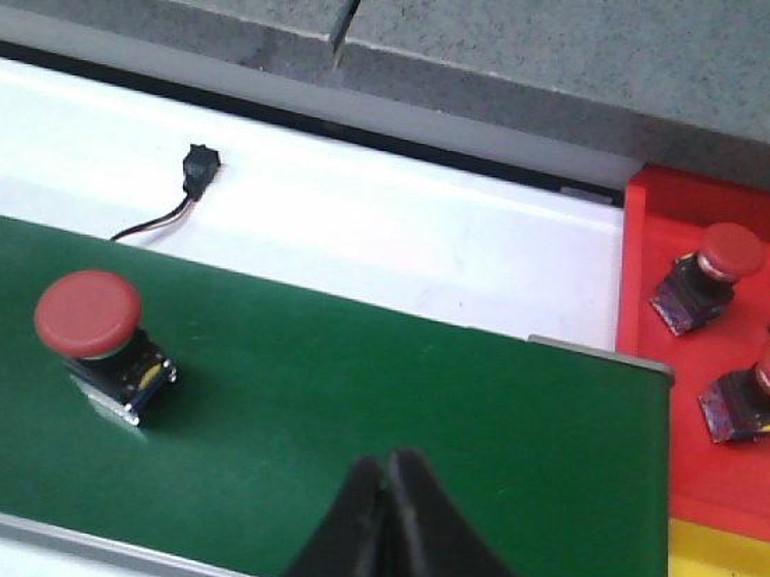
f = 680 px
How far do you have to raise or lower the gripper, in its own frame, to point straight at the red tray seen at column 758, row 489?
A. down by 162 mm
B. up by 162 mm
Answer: A.
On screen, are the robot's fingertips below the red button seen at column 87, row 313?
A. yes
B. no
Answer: A.
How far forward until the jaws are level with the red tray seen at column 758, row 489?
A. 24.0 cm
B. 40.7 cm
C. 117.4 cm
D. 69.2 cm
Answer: A.
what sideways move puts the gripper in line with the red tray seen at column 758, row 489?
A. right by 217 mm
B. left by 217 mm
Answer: A.
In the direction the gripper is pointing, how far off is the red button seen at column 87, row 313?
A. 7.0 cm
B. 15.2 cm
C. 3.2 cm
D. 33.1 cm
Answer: B.
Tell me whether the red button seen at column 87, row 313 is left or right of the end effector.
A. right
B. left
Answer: B.
